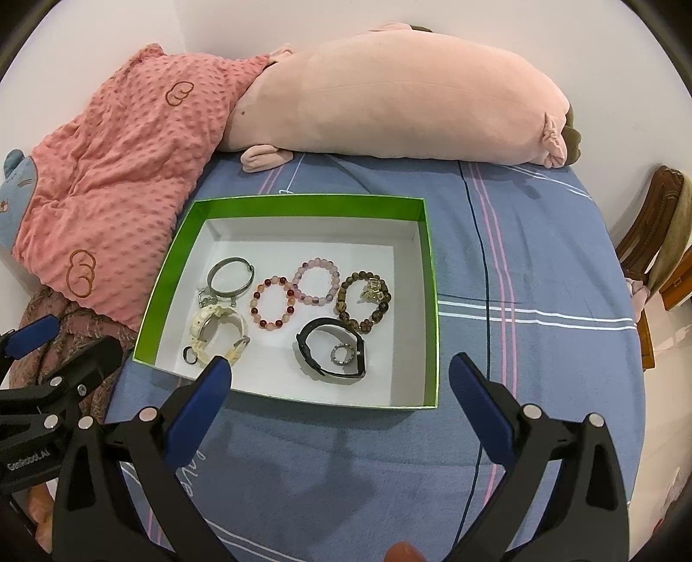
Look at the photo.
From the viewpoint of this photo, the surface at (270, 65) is 38 cm away.
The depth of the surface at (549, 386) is 22 cm.
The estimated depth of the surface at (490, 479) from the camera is 18 cm.
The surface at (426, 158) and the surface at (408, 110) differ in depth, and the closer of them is the surface at (408, 110).
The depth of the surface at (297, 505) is 19 cm.
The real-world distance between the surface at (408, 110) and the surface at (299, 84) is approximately 18 cm.
